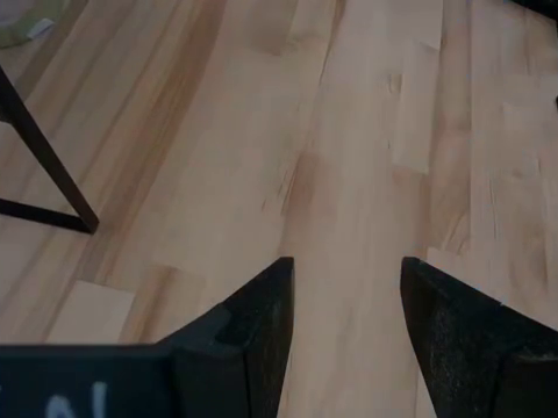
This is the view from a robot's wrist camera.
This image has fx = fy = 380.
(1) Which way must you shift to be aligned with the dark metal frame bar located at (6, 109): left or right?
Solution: left
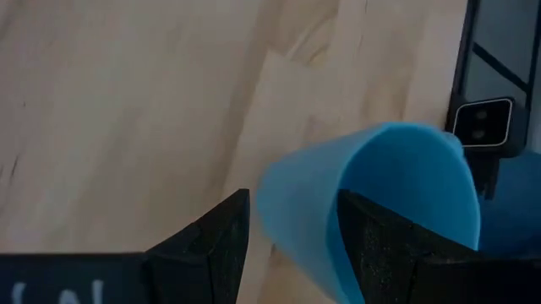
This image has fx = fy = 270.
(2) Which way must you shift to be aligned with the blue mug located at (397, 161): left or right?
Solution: right
